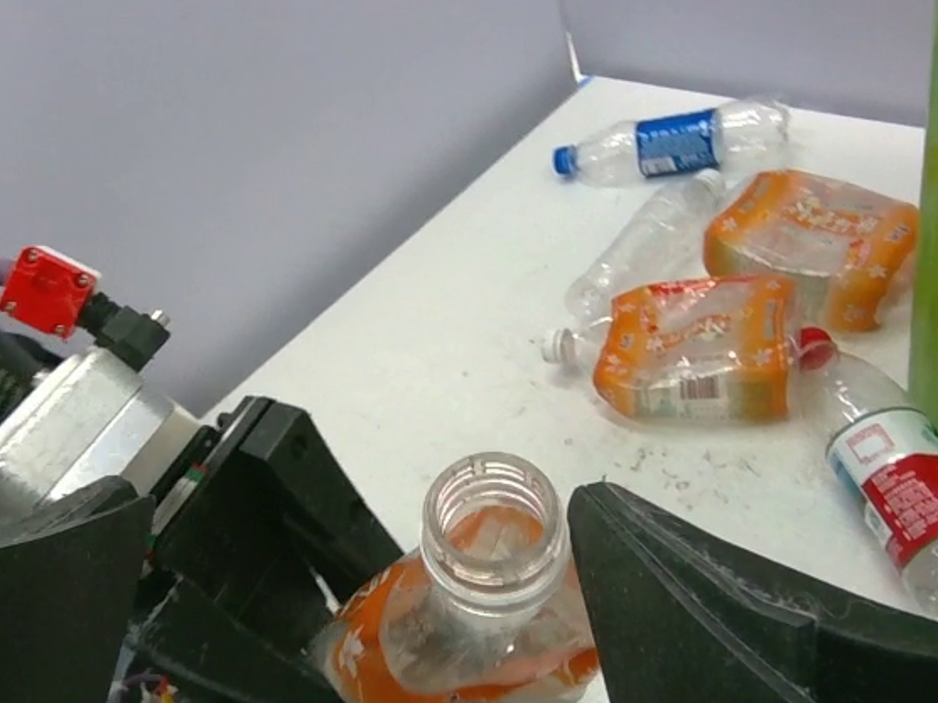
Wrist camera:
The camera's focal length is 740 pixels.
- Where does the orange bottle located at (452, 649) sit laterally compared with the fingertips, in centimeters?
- Roughly 2.3 cm right for the orange bottle located at (452, 649).
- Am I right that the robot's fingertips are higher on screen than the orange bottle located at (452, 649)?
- Yes.
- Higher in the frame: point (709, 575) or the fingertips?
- The fingertips are higher in the frame.
